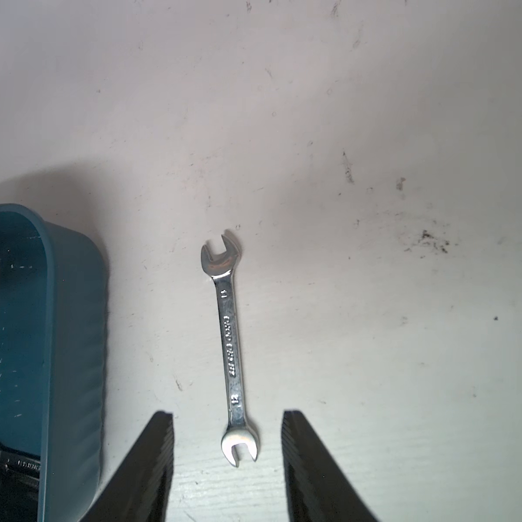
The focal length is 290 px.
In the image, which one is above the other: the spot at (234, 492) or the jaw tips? the jaw tips
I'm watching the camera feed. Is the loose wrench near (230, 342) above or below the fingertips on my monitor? above
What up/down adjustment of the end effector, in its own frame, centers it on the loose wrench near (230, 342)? down 58 millimeters
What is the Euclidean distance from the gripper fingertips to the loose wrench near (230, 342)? 118 millimeters
